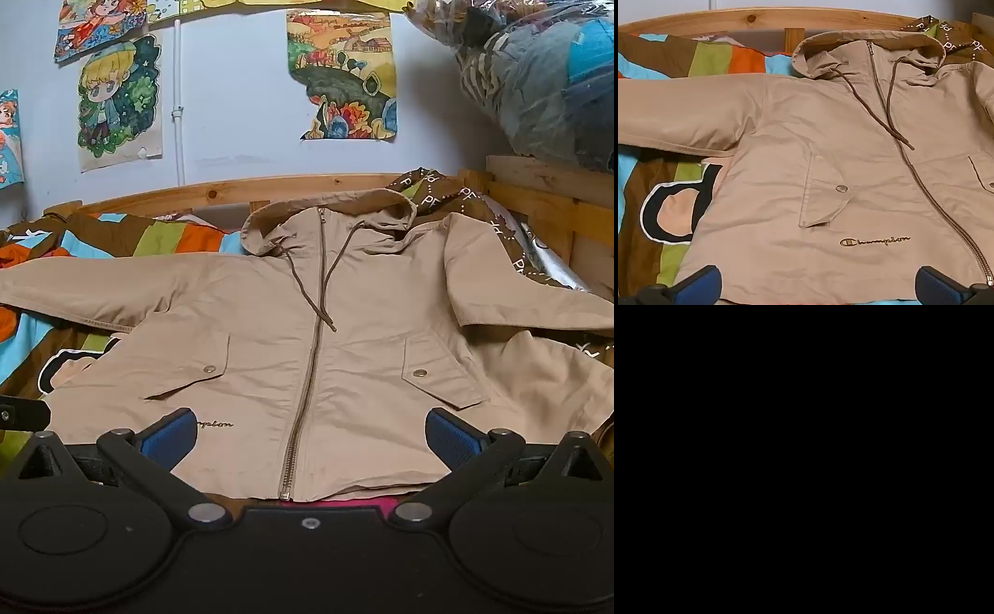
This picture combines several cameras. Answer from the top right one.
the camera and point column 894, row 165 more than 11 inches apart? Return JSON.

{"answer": true}

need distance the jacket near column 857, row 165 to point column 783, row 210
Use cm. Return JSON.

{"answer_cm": 15.6}

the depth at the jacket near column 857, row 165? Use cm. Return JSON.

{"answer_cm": 45.0}

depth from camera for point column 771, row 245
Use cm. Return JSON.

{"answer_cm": 28.6}

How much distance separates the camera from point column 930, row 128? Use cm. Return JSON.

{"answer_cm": 54.3}

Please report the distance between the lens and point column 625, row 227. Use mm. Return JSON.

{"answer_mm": 267}

